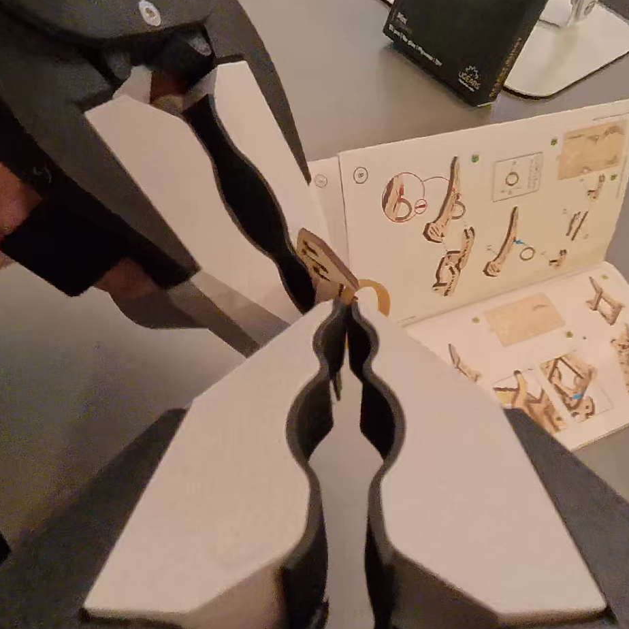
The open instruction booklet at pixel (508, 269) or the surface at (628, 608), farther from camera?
The open instruction booklet at pixel (508, 269).
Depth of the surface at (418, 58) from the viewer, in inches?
15.3 in.
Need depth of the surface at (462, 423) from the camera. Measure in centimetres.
8.9 cm.
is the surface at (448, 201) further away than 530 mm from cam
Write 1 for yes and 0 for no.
0
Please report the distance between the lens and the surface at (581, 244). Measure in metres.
0.293 m.
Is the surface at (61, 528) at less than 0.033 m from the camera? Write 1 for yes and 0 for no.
0
